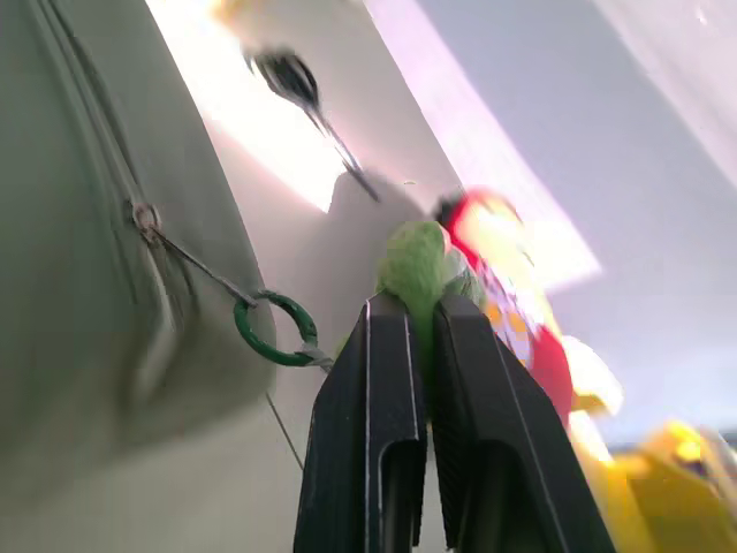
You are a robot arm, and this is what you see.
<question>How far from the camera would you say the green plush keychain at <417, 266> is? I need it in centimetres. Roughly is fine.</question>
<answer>9</answer>
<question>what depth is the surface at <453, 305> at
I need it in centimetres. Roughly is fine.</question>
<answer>8</answer>
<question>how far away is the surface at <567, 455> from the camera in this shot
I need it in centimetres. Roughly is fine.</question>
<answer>6</answer>
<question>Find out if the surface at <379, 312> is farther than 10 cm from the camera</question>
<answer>no</answer>
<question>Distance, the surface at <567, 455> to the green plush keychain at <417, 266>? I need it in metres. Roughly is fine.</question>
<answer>0.04</answer>
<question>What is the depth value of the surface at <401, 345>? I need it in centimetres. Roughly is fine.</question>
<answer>7</answer>
